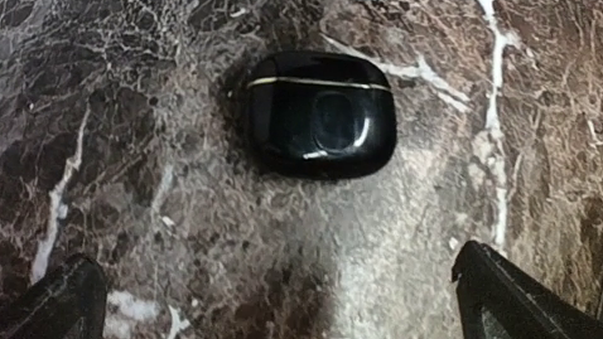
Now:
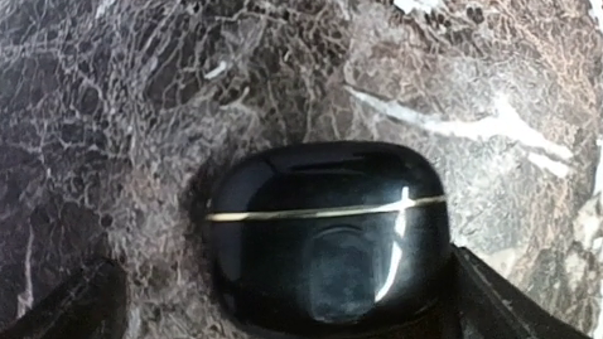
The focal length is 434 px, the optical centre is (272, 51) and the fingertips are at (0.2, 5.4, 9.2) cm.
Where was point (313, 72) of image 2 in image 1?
[300, 22]
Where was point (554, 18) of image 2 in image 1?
[457, 16]
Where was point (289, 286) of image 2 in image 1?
[303, 123]
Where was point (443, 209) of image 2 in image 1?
[392, 101]
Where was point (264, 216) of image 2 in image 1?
[289, 79]
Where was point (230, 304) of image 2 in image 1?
[261, 136]
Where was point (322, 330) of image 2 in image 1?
[316, 166]
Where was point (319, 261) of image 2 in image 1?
[322, 110]
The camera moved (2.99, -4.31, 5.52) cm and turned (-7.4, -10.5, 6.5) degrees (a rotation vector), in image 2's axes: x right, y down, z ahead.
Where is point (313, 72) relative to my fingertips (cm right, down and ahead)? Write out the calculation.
Match in image 1: (300, 22)
Lens distortion: small
Corrected for the turn = (300, 22) rotated by (7.4, 10.5, -6.5) degrees = (376, -45)
Disparity in y = -45 − 72 = -117 px
Pixels from centre = -45 − 51 = -96 px
Depth = (focal length × move down − pixels from centre × move ahead) ÷ disparity = (434 × (-4.31) − (-96) × 5.52) ÷ (-117) = (-1870.54 − (-529.92)) ÷ (-117) = -1340.62 ÷ (-117) = 11.5 cm
Right of the camera = (x − centre x) × depth ÷ focal length = (313 − 272) × 11.5 ÷ 434 = 1.1 cm
Down from the camera = (y − centre y) × depth ÷ focal length = (72 − 51) × 11.5 ÷ 434 = 0.6 cm
From the fingertips = (right, down, depth) − fingertips = (1.1, 0.6, 11.5) − (0.2, 5.4, 9.2) = (0.9, -4.8, 2.3) cm
Would closing now pinch that exact spot? no
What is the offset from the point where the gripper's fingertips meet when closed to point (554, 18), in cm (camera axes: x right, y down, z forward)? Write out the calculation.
Match in image 1: (457, 16)
Lens distortion: large, but it has little effect on this depth
Corrected for the turn = (457, 16) rotated by (7.4, 10.5, -6.5) degrees = (557, -77)
Disparity in y = -77 − 18 = -95 px
Pixels from centre = -77 − 51 = -128 px
Depth = (focal length × move down − pixels from centre × move ahead) ÷ disparity = (434 × (-4.31) − (-128) × 5.52) ÷ (-95) = (-1870.54 − (-706.56)) ÷ (-95) = -1163.98 ÷ (-95) = 12.3 cm
Right of the camera ≈ 9.4 cm
Down from the camera ≈ -1.1 cm
From the fingertips = (right, down, depth) − fingertips = (9.4, -1.1, 12.3) − (0.2, 5.4, 9.2) = (9.2, -6.5, 3.1) cm
Would closing now pinch that exact spot? no
